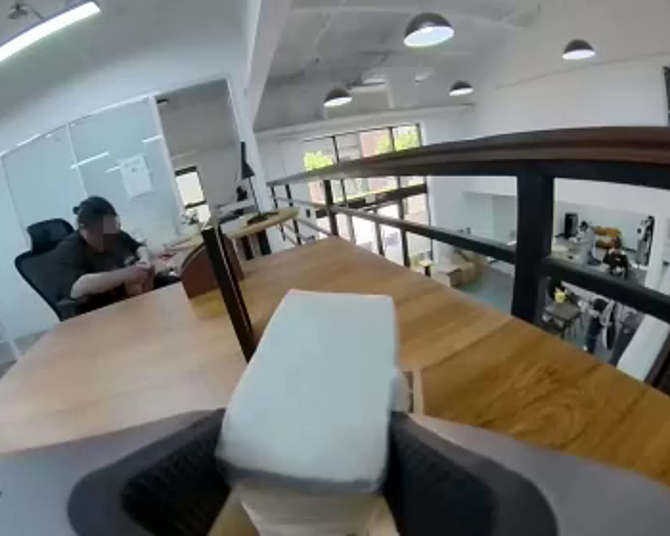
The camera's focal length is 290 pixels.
When you look at this photo, can you tell me which of the two, the spot at (64, 265) or the spot at (46, 385), is positioned farther away from the camera that took it? Reply in plain English.
My answer is the spot at (64, 265).
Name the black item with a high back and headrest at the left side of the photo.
It is an office chair.
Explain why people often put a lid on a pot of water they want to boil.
A lid traps heat and steam, so the water boils faster.
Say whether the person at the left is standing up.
No, they're seated.
how far away is the spot at (213, 75) from the camera in this shot
[feet] Reply in plain English.
It's about 9.7 feet away.
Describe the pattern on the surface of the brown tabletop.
Wood grain
Verify: the spot at (60, 278) has smaller depth from the camera than the tissues at (311, 397). Yes or no?
No
Please tell me the depth of the spot at (157, 127) as seen from the camera. [feet] Reply in plain English.
Approximately 9.6 feet.
